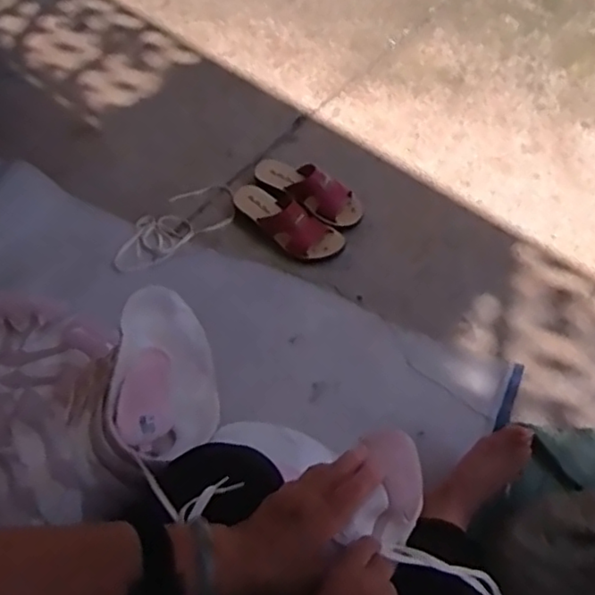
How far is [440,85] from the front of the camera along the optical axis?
1.406 m

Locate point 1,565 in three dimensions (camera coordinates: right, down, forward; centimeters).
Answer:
(-18.6, 16.8, 39.0)

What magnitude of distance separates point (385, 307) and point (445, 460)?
0.283 m

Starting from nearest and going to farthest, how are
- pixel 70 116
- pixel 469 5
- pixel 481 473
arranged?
1. pixel 481 473
2. pixel 70 116
3. pixel 469 5

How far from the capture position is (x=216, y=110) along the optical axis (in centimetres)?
131.8

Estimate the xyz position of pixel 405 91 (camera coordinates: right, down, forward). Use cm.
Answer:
(24.3, -46.5, 140.5)

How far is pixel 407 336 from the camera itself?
1.050 meters

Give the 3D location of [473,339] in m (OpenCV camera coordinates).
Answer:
(0.300, 0.072, 1.057)

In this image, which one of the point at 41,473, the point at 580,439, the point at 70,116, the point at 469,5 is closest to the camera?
the point at 41,473

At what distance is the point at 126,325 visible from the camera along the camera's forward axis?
0.681m

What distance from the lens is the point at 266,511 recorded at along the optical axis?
49.5cm

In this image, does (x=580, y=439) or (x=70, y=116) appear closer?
(x=580, y=439)

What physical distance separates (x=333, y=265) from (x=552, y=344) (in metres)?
0.399

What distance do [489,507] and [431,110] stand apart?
86.7 centimetres

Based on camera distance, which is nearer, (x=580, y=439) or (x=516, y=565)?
(x=516, y=565)

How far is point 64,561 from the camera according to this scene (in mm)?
408

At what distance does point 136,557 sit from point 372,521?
0.198 meters

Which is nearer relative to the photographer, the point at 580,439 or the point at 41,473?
the point at 41,473

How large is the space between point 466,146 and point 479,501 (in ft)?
2.508

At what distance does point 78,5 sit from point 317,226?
0.942m

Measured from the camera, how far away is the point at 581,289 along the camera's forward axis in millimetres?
1119

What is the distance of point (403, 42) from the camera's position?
149.6 cm

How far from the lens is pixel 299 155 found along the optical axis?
4.157 feet
